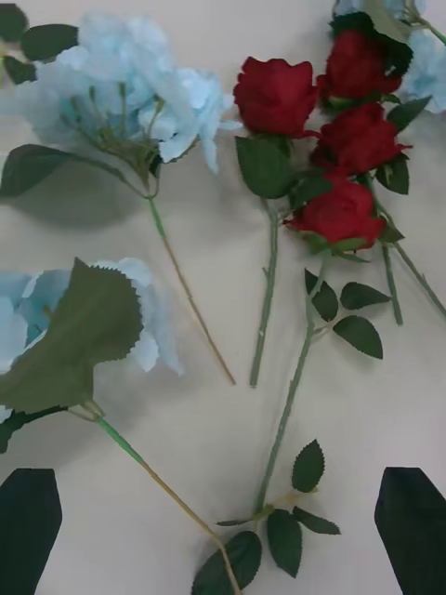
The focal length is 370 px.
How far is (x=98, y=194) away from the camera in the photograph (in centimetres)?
31.5

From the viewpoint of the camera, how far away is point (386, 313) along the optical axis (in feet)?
1.30

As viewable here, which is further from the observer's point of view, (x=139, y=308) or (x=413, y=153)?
(x=413, y=153)

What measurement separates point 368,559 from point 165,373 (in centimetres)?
26.0

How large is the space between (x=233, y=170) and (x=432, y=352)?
29.7 cm

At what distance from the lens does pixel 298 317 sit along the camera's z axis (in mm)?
358

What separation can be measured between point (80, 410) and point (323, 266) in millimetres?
245

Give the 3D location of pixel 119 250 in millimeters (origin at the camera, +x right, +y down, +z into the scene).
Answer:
(-87, -41, 313)

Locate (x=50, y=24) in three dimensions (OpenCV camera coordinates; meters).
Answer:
(-0.153, -0.246, 0.324)

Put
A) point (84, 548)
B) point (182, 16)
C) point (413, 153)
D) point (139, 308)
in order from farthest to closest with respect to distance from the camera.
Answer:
point (413, 153) → point (182, 16) → point (84, 548) → point (139, 308)

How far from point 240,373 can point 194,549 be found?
0.477 ft

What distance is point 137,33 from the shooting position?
259 mm

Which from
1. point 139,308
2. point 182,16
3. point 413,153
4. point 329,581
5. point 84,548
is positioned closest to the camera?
point 139,308

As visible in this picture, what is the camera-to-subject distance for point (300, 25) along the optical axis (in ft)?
1.41

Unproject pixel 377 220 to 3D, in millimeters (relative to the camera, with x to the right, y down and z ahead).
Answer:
(144, -71, 333)

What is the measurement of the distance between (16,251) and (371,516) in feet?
1.30

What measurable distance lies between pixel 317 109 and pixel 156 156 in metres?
0.23

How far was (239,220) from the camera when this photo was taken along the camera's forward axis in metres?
0.36

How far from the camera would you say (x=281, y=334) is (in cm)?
34.9

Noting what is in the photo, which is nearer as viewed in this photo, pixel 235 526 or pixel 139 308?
pixel 139 308

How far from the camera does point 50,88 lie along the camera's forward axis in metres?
0.25

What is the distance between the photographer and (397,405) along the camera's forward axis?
37.8 cm
